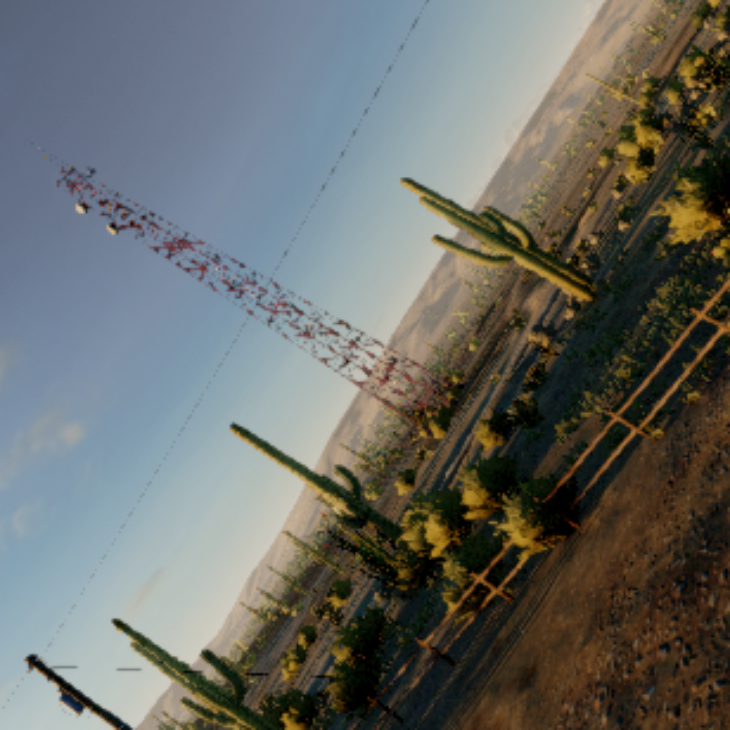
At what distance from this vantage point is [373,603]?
4117 centimetres

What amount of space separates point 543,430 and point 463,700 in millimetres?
10955

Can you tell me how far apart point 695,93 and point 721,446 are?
38.4m

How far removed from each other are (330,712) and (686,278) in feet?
68.9

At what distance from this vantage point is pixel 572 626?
12733mm

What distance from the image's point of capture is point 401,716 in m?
19.9

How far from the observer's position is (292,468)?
30.0 m

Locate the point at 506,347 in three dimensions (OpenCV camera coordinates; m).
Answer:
(13.39, -2.01, 74.35)

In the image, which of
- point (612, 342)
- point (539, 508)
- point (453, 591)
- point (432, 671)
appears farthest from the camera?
point (612, 342)

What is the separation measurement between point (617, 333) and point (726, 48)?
28.1 m

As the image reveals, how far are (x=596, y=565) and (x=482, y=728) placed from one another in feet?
11.8

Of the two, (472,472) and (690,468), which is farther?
(472,472)

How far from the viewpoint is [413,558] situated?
27558 mm

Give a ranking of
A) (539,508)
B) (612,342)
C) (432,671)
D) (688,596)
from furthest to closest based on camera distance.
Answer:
(612,342) → (432,671) → (539,508) → (688,596)

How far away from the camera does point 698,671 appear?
8235 millimetres

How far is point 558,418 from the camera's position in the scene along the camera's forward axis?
2464 centimetres

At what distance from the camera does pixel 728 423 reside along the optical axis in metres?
11.5

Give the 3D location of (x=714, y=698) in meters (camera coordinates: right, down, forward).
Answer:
(3.26, 3.09, 7.62)

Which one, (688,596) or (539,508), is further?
(539,508)

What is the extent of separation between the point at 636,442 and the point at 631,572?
437 centimetres

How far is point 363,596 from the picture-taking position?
158ft

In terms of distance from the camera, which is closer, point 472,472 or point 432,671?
point 432,671

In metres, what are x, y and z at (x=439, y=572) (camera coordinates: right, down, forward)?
(2.37, 6.71, 25.68)
